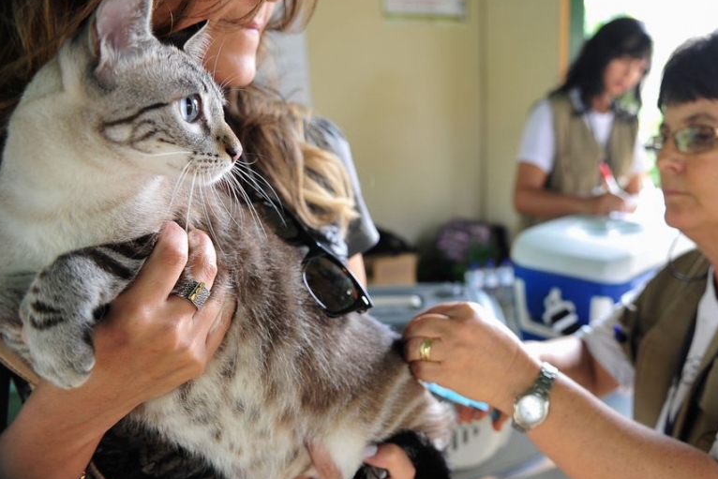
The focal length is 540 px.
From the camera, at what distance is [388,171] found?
3492 millimetres

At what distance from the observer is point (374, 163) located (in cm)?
345

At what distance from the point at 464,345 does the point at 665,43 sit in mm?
1883

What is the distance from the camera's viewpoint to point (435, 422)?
3.20 feet

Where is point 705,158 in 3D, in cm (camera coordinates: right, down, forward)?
(66, -15, 99)

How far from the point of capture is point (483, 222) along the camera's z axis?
3.77 m

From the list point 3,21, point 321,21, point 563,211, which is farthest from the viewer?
point 321,21

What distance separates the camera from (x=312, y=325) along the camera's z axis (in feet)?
2.88

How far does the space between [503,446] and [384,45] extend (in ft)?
7.67

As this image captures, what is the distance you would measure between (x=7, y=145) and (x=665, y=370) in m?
1.19

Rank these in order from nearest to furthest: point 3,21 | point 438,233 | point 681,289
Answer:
point 3,21 → point 681,289 → point 438,233

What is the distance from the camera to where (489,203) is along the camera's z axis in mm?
3913

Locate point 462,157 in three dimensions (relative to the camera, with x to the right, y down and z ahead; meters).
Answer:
(0.74, -0.58, 3.82)

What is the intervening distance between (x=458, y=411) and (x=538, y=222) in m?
1.76

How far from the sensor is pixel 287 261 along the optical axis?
2.85 ft

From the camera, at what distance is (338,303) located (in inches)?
35.4

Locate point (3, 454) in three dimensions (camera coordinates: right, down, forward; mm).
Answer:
(-378, 230, 605)

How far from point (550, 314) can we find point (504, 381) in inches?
49.0

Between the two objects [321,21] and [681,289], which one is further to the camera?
[321,21]

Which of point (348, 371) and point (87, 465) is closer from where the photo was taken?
point (87, 465)

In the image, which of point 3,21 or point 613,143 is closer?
point 3,21

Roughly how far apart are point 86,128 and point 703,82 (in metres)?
1.06

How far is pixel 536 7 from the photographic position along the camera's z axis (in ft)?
10.7
